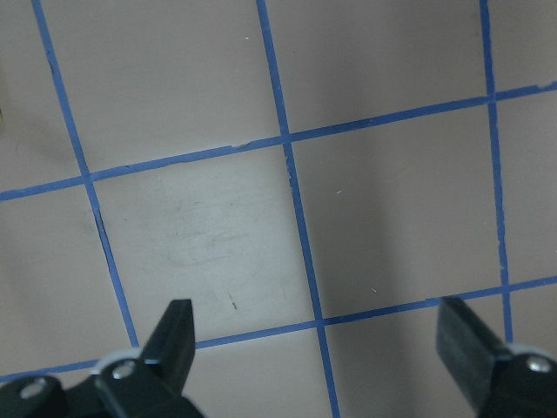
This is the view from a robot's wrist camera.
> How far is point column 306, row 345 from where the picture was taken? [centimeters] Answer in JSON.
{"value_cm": 53.3}
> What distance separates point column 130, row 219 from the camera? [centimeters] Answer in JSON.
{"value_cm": 49.2}
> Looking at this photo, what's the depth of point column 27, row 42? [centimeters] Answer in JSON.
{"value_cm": 44.5}
